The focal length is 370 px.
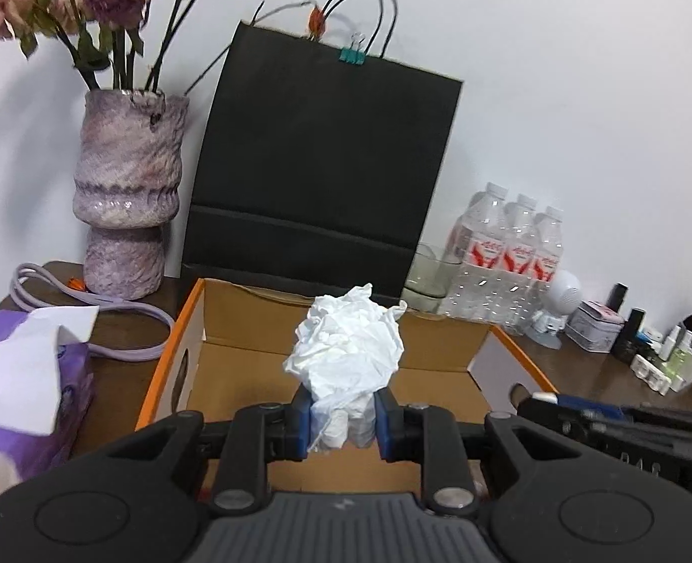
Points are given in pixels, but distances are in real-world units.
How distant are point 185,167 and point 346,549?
46.8 cm

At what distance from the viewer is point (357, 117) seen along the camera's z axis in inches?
14.17

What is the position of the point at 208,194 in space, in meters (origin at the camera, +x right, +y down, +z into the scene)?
(-0.138, -0.089, 0.354)

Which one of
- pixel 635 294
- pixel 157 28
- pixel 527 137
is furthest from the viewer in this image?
pixel 635 294

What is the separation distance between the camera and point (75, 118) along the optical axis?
37.7 cm

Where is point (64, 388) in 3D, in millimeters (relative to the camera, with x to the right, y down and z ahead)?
(-174, 64, 176)

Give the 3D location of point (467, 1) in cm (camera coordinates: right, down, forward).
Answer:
(17.3, -40.2, 40.4)

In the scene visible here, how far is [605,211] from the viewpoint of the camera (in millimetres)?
581

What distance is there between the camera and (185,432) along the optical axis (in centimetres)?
8.1

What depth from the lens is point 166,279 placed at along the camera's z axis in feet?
1.506

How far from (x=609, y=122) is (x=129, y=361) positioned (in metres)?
0.797

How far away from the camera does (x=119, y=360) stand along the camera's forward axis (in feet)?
0.961

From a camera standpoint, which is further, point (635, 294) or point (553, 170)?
point (635, 294)

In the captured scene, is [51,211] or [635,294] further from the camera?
[635,294]

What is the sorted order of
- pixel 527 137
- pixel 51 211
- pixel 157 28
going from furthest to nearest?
pixel 527 137 → pixel 51 211 → pixel 157 28

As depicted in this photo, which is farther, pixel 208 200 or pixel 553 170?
pixel 553 170

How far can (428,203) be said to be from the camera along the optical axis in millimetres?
395

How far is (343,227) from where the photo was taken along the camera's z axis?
0.396 meters

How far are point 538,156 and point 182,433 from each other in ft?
1.993

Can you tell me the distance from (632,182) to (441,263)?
18.46 inches

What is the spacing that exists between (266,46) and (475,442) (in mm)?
376

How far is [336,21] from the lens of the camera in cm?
39.9

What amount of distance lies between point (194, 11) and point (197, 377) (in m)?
0.438
